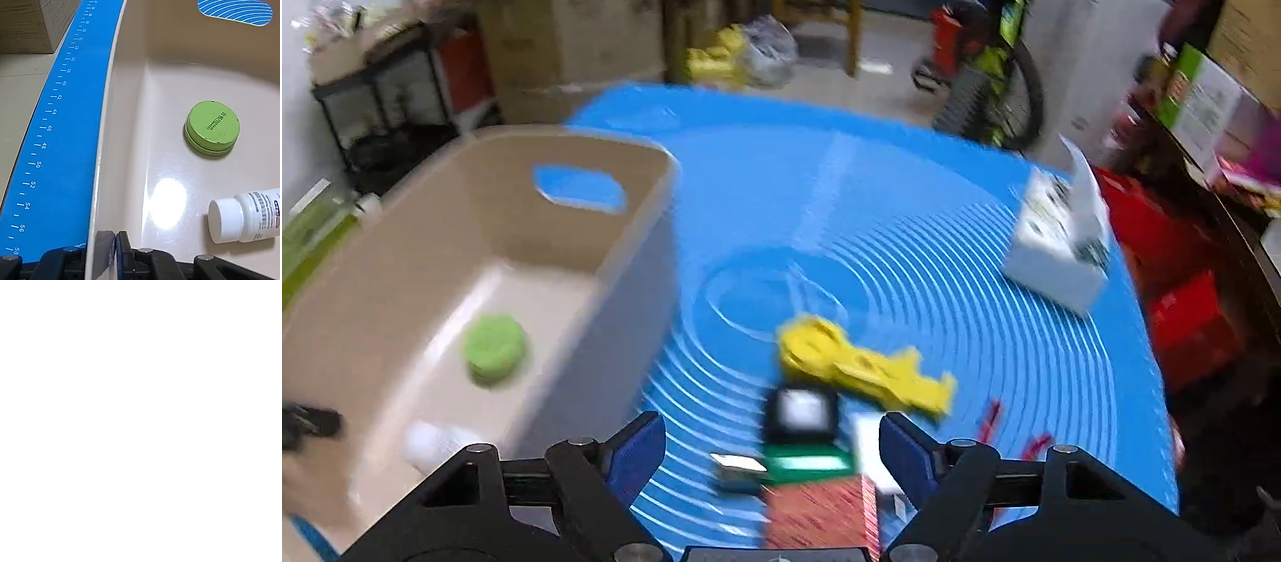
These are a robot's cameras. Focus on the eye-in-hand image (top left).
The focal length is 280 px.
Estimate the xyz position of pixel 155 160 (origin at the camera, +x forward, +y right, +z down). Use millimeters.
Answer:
(233, 13, 17)

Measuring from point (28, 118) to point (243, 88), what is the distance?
697 mm

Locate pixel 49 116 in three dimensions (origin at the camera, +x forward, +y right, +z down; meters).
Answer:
(0.259, -0.088, -0.024)

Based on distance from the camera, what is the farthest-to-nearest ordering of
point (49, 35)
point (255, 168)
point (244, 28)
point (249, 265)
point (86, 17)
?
point (49, 35), point (86, 17), point (244, 28), point (255, 168), point (249, 265)

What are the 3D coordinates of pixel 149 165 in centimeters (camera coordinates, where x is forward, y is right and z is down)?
(23.0, 0.8, 2.1)

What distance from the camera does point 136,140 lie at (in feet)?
0.756

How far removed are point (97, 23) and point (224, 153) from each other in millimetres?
239

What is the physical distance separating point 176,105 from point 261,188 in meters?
0.112

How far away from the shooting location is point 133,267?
91 millimetres

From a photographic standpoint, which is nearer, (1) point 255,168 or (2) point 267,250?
(2) point 267,250

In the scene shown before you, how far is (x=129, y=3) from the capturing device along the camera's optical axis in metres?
0.172

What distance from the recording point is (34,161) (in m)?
0.231

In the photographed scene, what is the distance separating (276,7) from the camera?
23.8 cm

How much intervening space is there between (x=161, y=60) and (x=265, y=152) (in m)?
0.144

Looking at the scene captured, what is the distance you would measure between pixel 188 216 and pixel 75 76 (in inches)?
7.36

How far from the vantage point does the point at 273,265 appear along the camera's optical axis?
187mm

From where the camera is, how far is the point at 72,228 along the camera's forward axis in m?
0.201

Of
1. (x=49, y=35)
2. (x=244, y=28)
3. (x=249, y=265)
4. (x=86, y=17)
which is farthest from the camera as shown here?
(x=49, y=35)

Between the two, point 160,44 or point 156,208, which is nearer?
point 156,208

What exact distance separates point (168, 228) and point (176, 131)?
90 mm

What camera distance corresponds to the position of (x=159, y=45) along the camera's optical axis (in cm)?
28.3

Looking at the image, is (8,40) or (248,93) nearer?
(248,93)

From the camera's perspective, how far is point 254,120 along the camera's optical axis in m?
0.266
